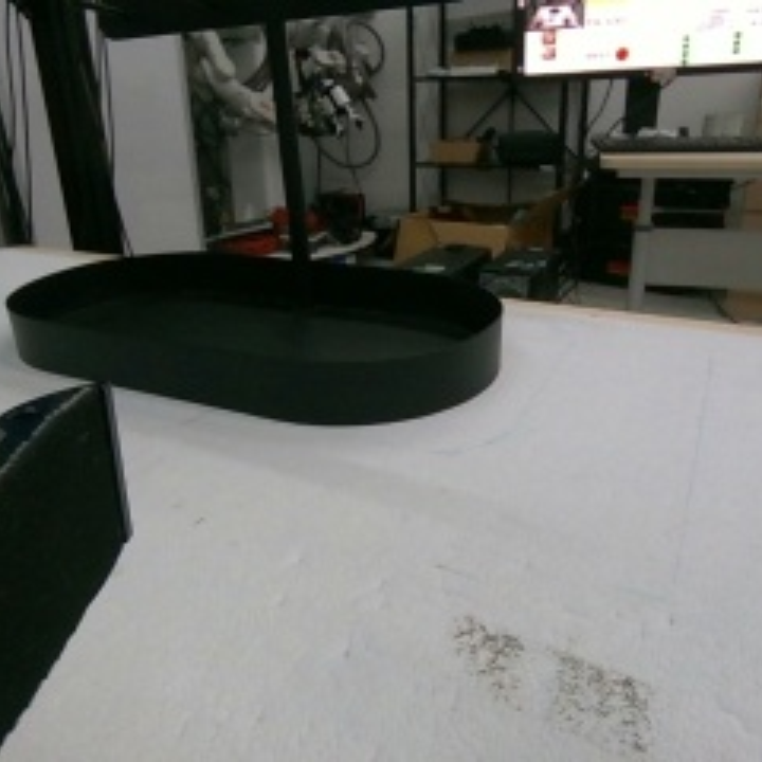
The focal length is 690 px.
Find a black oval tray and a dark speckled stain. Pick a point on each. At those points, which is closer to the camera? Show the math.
Black oval tray: pixel (306, 341), depth ≈ 39.8 cm
Dark speckled stain: pixel (588, 700), depth ≈ 16.2 cm
Depths: 16.2 < 39.8
Closer to the camera: dark speckled stain
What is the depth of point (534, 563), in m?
0.209
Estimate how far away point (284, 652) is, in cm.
17.9
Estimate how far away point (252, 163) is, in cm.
319.5
